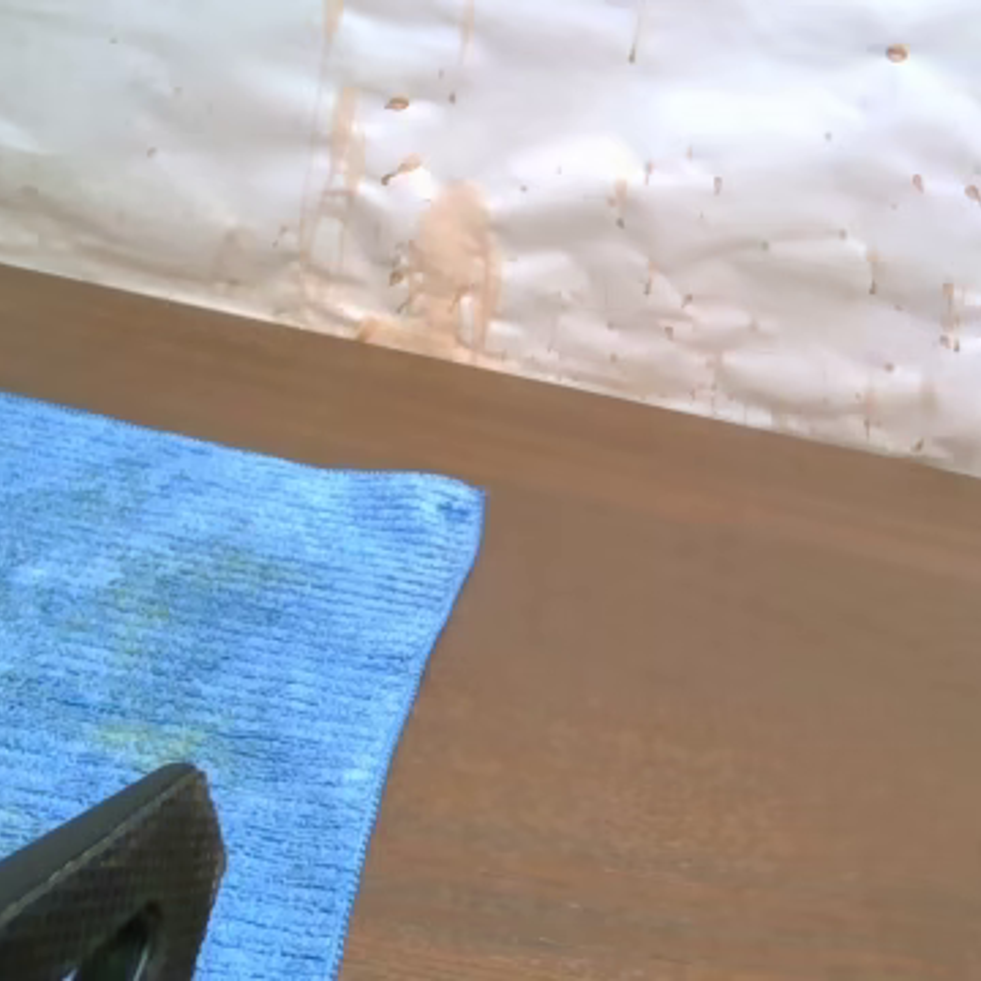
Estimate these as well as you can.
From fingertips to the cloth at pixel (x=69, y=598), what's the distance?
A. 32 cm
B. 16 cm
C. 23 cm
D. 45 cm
A
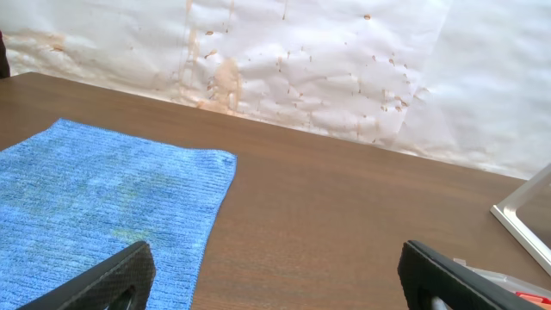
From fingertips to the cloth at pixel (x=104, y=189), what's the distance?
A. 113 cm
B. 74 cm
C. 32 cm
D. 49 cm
C
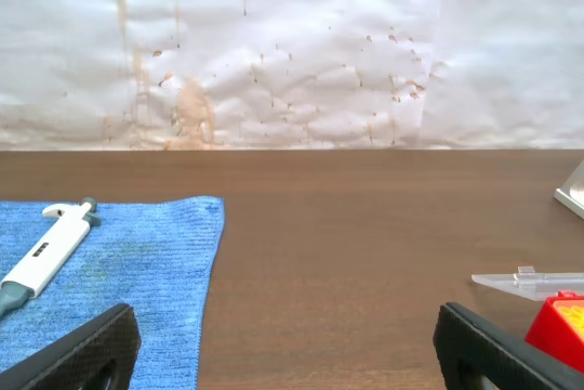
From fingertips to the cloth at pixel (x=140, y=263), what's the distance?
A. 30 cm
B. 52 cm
A
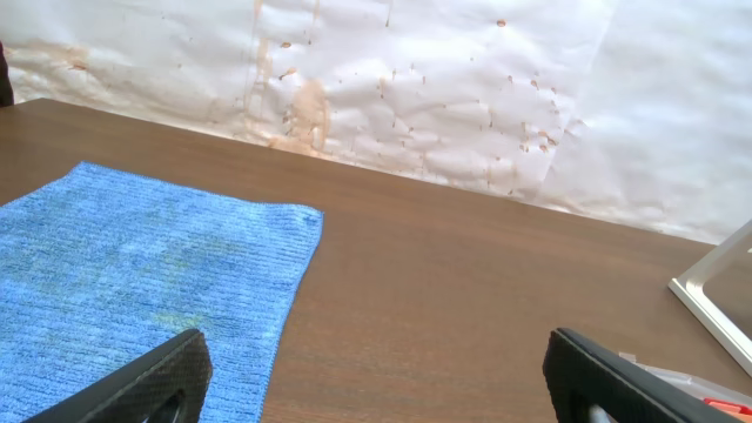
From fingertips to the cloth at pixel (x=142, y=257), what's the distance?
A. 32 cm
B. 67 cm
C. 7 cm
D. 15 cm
A
